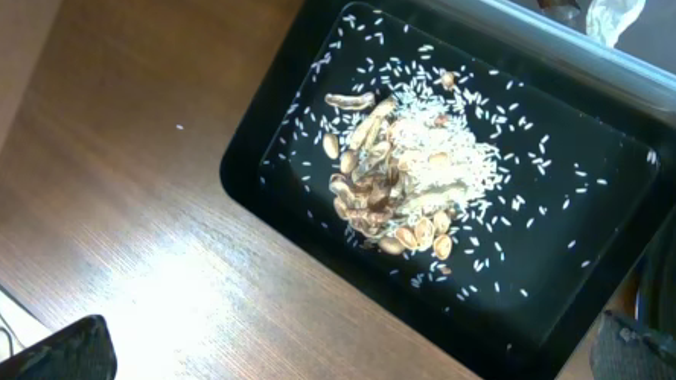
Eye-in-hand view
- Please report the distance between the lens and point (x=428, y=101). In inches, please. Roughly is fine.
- 14 inches
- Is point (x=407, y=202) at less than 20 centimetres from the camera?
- no
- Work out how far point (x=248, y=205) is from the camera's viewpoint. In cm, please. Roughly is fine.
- 40 centimetres
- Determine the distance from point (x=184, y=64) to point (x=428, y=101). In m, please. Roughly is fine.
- 0.22 metres
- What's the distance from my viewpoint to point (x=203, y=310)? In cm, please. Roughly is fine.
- 44 centimetres
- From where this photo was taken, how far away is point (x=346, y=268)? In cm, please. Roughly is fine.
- 38 centimetres
